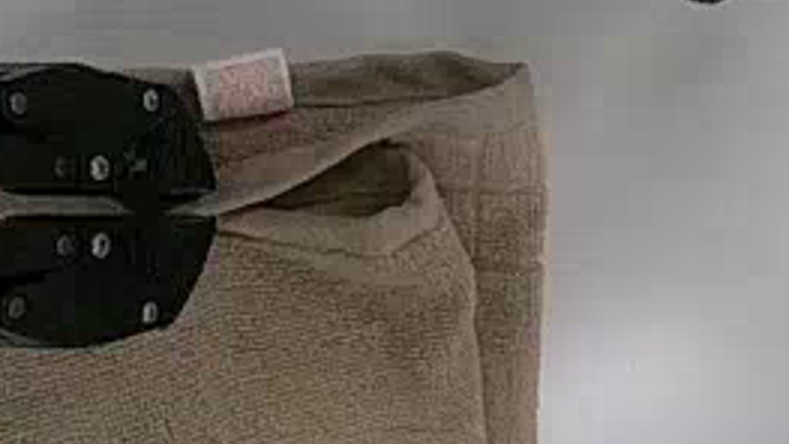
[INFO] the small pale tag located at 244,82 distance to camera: 21 centimeters.
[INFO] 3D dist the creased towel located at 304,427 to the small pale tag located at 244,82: 13 centimeters.
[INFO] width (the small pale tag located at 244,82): 2 centimeters.
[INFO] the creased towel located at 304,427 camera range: 24 centimeters.
